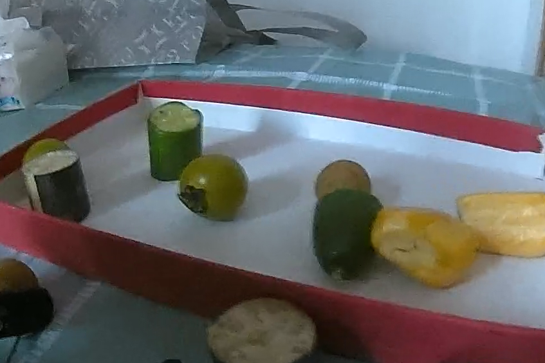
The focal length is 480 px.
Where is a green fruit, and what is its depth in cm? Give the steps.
Location: (213, 182)
Edges: (181, 173), (245, 197)
Apparent size = √((245 − 181)² + (197 − 173)²) = 68 px
Physical size ≈ 3.4 cm
Distance = focal length × physical size ÷ apparent size = 480 × 3.4 ÷ 68 = 24.0 cm
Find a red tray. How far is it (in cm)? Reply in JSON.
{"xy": [489, 356], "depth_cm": 14.7}
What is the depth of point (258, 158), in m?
0.306
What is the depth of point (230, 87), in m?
0.339
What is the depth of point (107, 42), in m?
0.494
